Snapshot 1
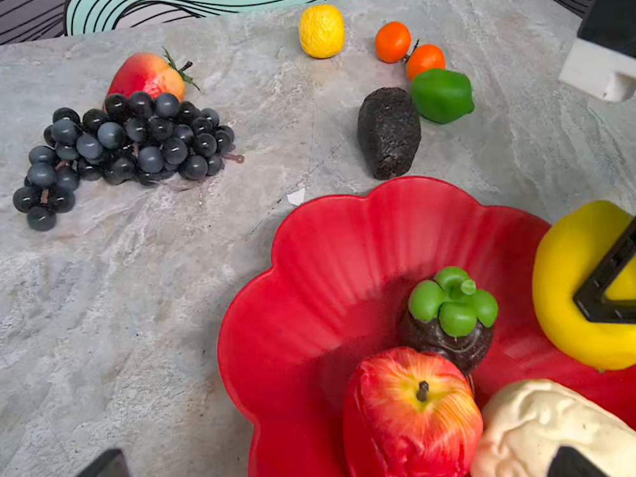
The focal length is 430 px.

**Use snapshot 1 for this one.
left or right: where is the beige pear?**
right

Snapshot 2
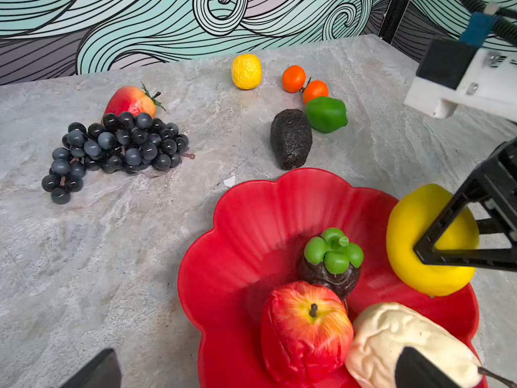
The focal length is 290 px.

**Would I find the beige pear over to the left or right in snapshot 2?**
right

